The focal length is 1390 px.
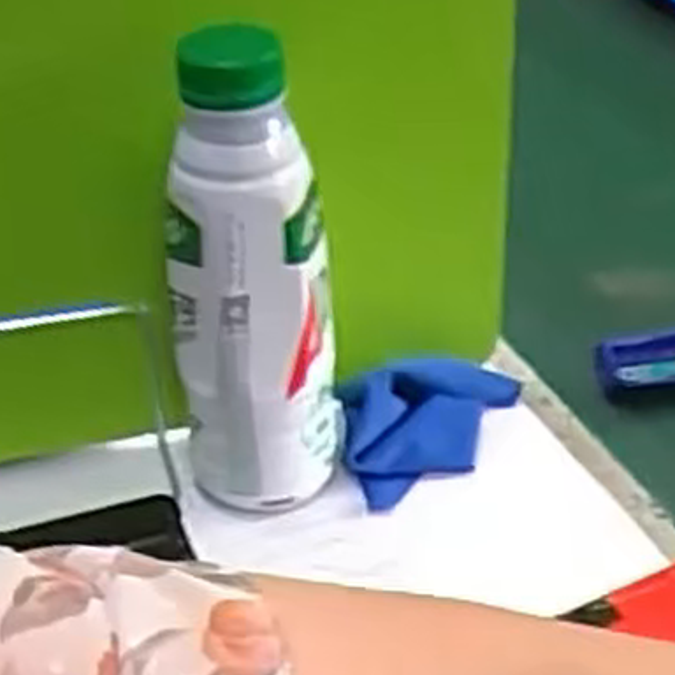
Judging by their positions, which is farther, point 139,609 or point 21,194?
point 21,194

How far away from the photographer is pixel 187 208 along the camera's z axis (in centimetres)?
53.4

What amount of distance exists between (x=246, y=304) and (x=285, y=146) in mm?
62

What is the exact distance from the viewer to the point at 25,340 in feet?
2.05

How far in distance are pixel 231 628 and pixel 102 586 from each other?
0.03 m

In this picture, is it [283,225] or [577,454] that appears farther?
[577,454]

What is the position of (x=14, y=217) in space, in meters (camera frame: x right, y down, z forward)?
(-0.148, -0.055, 0.638)

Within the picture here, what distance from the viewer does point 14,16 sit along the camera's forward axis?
1.731ft

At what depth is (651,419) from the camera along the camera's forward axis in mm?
662

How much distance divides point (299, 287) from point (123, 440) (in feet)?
0.49

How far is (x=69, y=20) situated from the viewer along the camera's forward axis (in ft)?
1.76

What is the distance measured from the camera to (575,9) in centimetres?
110.9

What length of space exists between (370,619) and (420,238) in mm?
334

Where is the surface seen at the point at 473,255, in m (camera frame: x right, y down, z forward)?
(0.061, -0.037, 0.630)

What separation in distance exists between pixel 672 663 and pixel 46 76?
0.36 metres

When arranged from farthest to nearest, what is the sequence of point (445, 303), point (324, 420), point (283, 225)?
1. point (445, 303)
2. point (324, 420)
3. point (283, 225)

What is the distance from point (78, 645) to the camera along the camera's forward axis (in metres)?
0.28

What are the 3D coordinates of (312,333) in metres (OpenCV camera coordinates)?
(-0.010, -0.002, 0.564)

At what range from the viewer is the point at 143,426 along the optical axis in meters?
0.64

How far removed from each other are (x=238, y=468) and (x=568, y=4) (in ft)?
2.14

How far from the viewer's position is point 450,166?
1.915 ft

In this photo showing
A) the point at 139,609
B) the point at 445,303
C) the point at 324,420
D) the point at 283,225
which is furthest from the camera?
the point at 445,303

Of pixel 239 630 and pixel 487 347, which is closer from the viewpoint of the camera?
pixel 239 630
